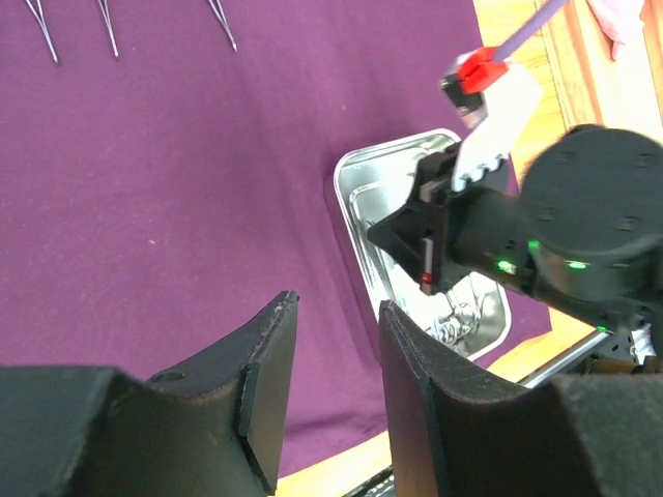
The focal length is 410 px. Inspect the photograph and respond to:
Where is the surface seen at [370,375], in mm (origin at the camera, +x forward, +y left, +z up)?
(421, -34, -128)

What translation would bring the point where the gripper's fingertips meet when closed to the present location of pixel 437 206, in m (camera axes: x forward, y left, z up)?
(0.100, -0.062, 0.047)

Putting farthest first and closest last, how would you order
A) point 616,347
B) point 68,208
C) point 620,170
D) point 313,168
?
point 616,347 > point 313,168 > point 68,208 > point 620,170

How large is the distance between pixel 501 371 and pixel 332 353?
23.5 centimetres

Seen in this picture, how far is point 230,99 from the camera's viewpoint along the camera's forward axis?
14.48 inches

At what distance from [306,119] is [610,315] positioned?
12.02 inches

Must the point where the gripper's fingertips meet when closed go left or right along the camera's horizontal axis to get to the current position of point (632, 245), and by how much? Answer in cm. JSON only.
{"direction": "right", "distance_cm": 10.7}

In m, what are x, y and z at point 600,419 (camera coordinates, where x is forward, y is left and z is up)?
(0.032, -0.021, -0.013)

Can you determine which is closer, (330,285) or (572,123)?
(330,285)

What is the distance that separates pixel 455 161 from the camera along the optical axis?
252 millimetres

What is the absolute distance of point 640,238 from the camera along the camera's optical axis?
142mm

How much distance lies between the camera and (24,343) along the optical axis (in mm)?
298

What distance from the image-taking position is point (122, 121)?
0.330m

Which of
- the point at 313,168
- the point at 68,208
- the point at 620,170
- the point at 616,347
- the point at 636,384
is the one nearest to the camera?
the point at 636,384

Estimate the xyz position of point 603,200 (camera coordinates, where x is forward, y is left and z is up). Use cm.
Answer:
(15.3, -10.1, 2.0)

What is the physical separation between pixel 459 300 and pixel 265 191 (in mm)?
253

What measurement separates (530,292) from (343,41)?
0.321 meters

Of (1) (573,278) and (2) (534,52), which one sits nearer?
(1) (573,278)

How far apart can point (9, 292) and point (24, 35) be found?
194mm

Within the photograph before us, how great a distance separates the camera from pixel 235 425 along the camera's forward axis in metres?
0.063

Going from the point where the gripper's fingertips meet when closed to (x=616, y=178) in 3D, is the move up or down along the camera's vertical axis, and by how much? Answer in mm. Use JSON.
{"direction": "up", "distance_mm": 47}

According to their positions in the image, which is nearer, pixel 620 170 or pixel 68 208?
pixel 620 170

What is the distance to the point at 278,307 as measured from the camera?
0.413ft

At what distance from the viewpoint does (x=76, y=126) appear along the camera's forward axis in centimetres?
31.6

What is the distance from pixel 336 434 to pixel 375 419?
46 millimetres

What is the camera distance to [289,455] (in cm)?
37.0

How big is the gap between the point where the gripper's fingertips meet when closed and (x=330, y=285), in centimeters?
25.7
